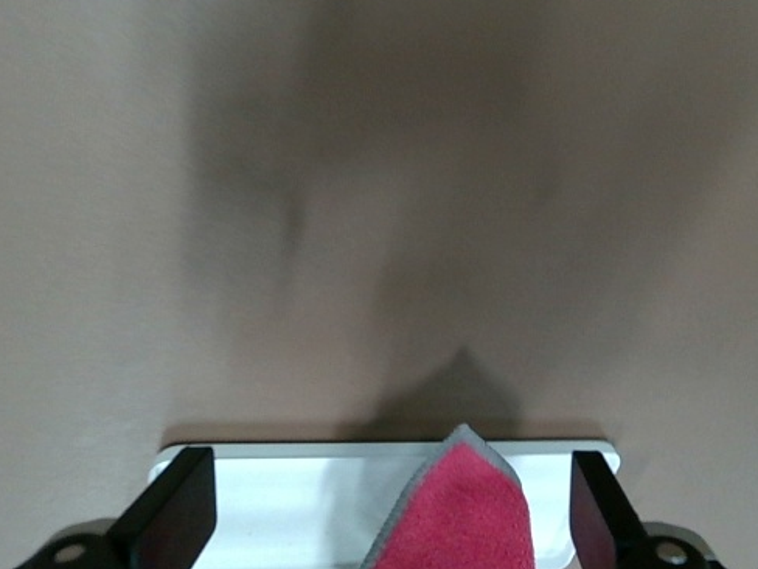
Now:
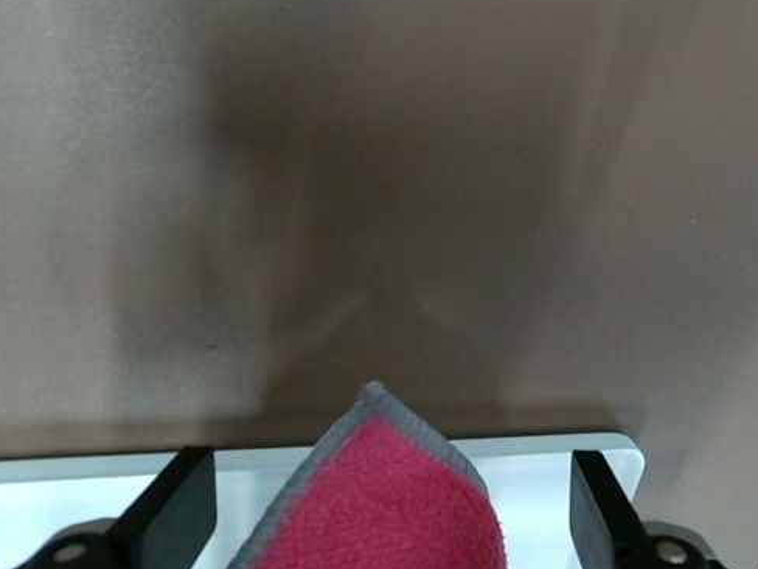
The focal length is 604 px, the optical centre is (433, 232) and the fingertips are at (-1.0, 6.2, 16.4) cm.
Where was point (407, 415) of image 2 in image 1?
[481, 447]
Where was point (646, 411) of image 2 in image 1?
[624, 423]
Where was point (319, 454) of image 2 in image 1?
[420, 477]
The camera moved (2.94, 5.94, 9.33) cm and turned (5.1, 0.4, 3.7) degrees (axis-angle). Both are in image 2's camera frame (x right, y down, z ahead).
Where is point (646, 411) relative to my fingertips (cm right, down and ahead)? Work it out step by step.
In image 1: (624, 423)
Lens distortion: small
Without the rotation = (624, 423) rotated by (-5.1, -0.4, -3.7) degrees = (639, 470)
Shift in y = 470 - 411 = 59 px
Pixels from centre = 470 - 232 = 238 px
Depth = (focal length × move down - pixels from centre × move ahead) / shift = (604 × 5.94 - 238 × 9.33) / 59 = (3587.76 - 2220.54) / 59 = 1367.22 / 59 = 23.2 cm
Right of the camera = (x - centre x) × depth / focal length = (646 - 433) × 23.2 / 604 = 8.2 cm
Down from the camera = (y - centre y) × depth / focal length = (411 - 232) × 23.2 / 604 = 6.9 cm
Offset = (right, down, depth) - fingertips = (8.2, 6.9, 23.2) - (-1.0, 6.2, 16.4) = (9.2, 0.7, 6.8) cm
Is that point where the fingertips would close? no
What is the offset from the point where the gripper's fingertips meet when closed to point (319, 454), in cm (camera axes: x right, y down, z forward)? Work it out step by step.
In image 1: (420, 477)
Lens distortion: small
Without the rotation = (420, 477) rotated by (-5.1, -0.4, -3.7) degrees = (433, 543)
Shift in x = 433 - 319 = 114 px
Pixels from centre = 433 - 433 = 0 px
Depth = (focal length × move right - pixels from centre × move ahead) / shift = (604 × 2.94 - 0 × 9.33) / 114 = (1775.76 - 0) / 114 = 1775.76 / 114 = 15.6 cm
Right of the camera = (x - centre x) × depth / focal length = (319 - 433) × 15.6 / 604 = -2.9 cm
Down from the camera = (y - centre y) × depth / focal length = (454 - 232) × 15.6 / 604 = 5.7 cm
Offset = (right, down, depth) - fingertips = (-2.9, 5.7, 15.6) - (-1.0, 6.2, 16.4) = (-1.9, -0.5, -0.8) cm
Is that point where the fingertips would close? yes
